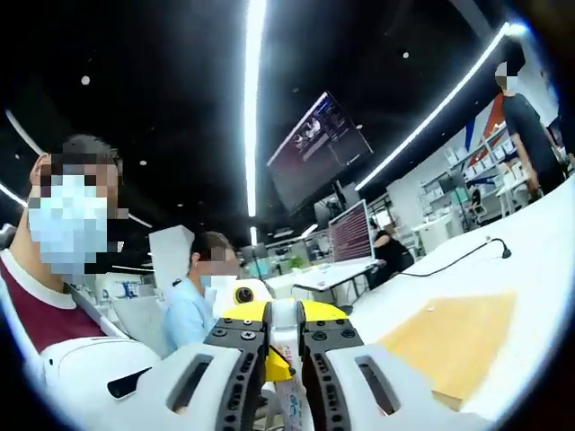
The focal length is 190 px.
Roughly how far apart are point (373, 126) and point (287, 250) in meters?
3.698

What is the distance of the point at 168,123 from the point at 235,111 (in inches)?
34.65

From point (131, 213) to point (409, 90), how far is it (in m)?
5.863

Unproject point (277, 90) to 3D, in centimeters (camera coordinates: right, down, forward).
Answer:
(-9.7, -156.6, 200.2)

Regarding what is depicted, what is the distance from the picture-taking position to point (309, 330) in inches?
2.82

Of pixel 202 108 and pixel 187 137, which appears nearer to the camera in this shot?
pixel 202 108

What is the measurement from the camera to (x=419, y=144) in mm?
3681

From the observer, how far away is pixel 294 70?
1759 millimetres

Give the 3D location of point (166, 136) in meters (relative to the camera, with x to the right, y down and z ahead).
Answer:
(-1.562, -1.047, 1.991)

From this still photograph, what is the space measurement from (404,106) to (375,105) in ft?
2.273

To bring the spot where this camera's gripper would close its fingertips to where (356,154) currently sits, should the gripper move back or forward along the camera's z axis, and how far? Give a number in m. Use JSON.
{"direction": "forward", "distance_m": 0.549}

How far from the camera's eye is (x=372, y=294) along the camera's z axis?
0.626 metres

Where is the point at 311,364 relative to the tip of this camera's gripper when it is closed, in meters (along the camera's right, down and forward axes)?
(-0.002, -0.001, -0.075)

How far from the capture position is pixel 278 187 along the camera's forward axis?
43.29 inches

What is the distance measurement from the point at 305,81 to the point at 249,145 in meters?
1.142

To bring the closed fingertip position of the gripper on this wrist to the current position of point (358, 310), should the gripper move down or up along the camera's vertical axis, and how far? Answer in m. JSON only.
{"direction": "down", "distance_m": 0.247}

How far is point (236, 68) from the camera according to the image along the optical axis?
1499 millimetres

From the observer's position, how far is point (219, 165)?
2.926 metres

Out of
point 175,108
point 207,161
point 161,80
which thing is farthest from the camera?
point 207,161

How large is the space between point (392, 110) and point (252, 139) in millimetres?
2503

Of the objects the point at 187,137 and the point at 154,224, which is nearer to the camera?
the point at 187,137

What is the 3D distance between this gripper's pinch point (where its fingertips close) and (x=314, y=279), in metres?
0.692

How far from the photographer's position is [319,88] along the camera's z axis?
2071 millimetres

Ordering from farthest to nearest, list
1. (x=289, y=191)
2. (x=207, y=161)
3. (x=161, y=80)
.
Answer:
(x=207, y=161)
(x=161, y=80)
(x=289, y=191)

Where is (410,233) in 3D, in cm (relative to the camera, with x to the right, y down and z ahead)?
(247.2, 35.3, 314.9)

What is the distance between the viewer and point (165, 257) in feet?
12.889

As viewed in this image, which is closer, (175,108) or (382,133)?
(175,108)
